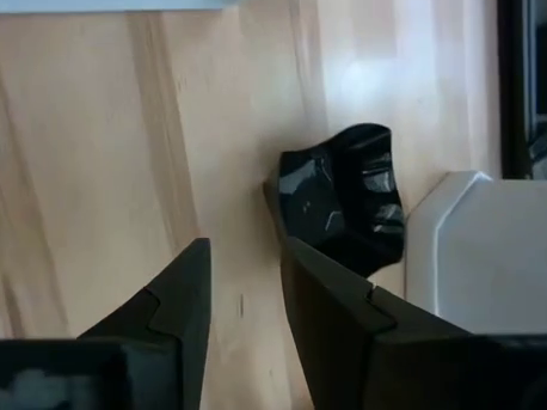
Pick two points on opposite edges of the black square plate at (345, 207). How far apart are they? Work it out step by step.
Actual size ≈ 7.4 cm
Edges: (279, 214), (398, 194)
Size in the image = sqrt((398 - 279)^2 + (214 - 194)^2) = 121 px
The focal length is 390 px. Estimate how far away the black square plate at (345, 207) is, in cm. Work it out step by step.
Distance from the camera = focal length * actual size / size in the image = 390 * 7.4 / 121 = 23.9 cm
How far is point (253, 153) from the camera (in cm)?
22.0
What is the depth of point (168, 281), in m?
0.08
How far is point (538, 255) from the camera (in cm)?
22.1
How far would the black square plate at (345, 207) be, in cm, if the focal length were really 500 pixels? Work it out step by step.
Distance from the camera = focal length * actual size / size in the image = 500 * 7.4 / 121 = 30.6 cm
